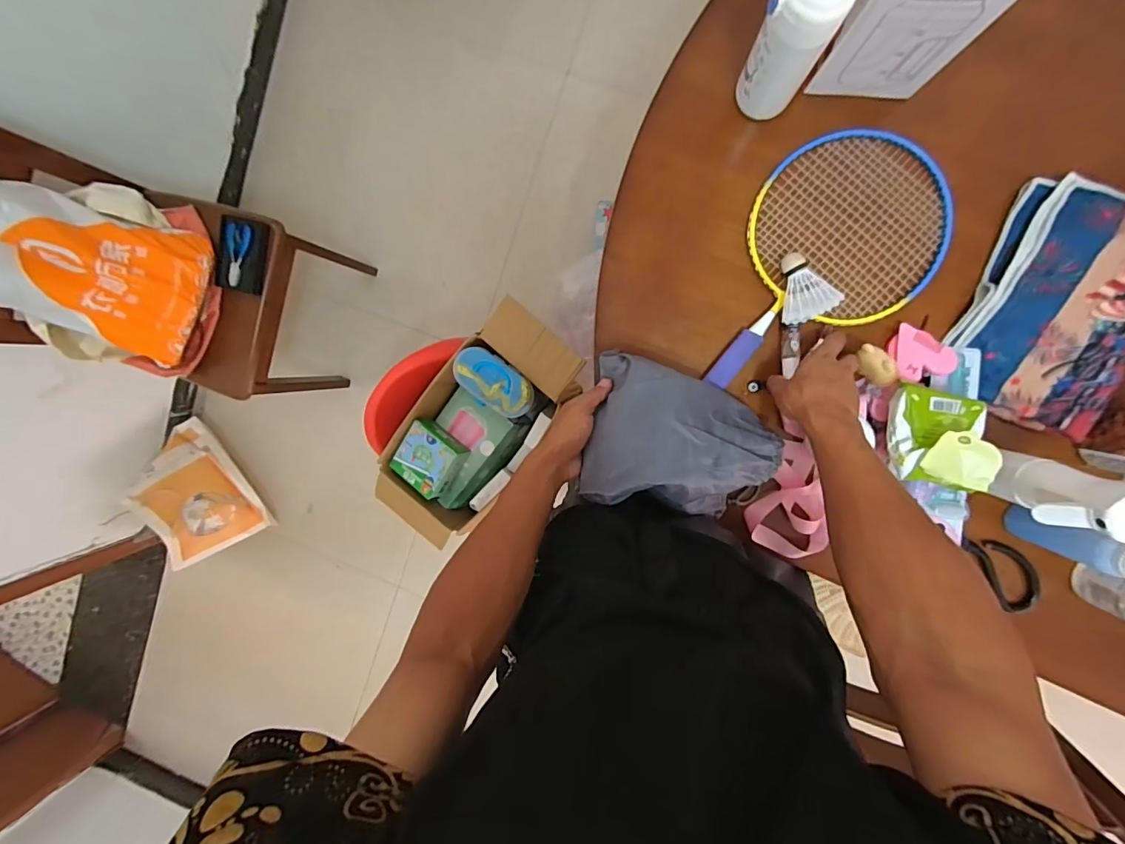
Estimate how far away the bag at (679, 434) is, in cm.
54.9
